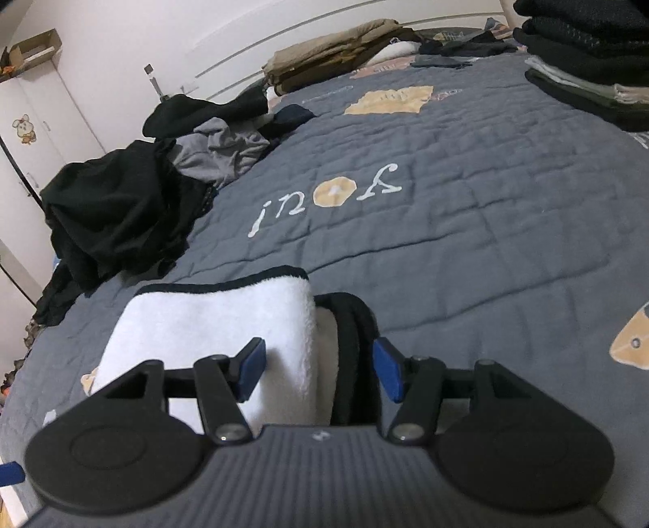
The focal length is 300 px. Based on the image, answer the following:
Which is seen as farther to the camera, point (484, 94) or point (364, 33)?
point (364, 33)

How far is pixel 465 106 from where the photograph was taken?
1.413ft

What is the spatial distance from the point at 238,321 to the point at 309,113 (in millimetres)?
670

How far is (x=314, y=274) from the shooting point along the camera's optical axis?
0.927ft

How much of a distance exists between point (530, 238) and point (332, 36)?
1242 mm

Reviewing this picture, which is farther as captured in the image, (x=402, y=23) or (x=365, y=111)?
(x=402, y=23)

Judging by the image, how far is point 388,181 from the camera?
342 millimetres

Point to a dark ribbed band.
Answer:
(352, 325)

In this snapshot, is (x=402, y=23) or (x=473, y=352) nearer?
(x=473, y=352)

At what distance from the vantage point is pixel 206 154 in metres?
0.558

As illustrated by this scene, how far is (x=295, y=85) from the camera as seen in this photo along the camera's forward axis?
108.2cm

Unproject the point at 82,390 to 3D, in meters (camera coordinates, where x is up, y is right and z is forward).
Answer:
(-0.157, -0.318, 0.288)

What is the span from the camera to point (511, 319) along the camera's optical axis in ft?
0.561

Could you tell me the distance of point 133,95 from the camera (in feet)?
5.013

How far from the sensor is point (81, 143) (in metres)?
1.632

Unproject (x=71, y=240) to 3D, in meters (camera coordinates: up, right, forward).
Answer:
(0.061, -0.478, 0.431)

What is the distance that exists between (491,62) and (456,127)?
1.750 feet
